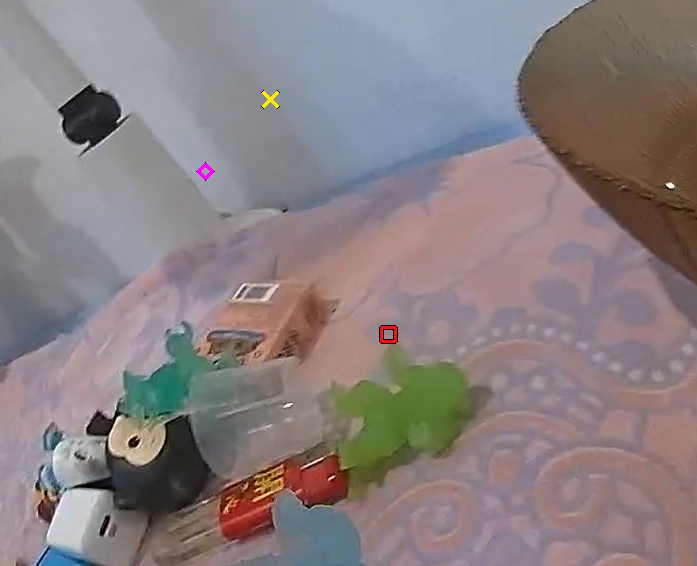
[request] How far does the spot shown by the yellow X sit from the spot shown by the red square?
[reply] 22.2cm
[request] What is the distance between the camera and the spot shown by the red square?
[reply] 24.6cm
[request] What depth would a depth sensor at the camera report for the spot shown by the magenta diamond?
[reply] 44.3cm
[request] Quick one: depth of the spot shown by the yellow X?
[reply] 40.4cm
